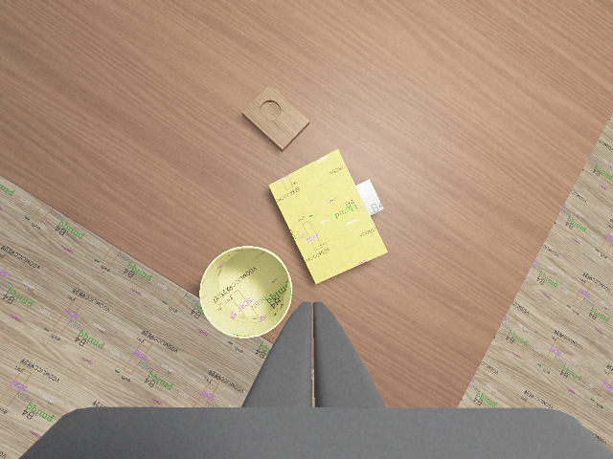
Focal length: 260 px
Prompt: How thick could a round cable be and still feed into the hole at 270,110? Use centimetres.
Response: About 2.7 centimeters

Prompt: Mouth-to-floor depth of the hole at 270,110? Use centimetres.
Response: About 0.5 centimeters

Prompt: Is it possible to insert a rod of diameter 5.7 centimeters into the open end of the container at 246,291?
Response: Yep

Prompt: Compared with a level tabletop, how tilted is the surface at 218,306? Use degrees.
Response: About 88 degrees

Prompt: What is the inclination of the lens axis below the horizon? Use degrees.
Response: About 83 degrees

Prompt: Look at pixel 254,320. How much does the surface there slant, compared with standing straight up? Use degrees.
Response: About 3 degrees

